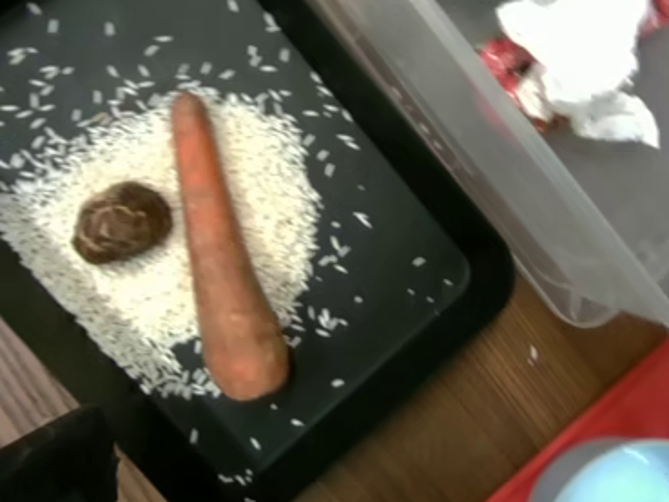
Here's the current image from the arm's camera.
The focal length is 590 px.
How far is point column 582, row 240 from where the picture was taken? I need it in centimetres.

Around 22.6 centimetres

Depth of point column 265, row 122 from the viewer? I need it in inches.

Around 11.8 inches

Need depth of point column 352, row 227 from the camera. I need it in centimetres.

Around 30.3 centimetres

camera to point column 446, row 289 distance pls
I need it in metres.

Around 0.307 metres

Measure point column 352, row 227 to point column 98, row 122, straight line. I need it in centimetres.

Around 13.2 centimetres

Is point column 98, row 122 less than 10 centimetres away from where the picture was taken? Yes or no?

No

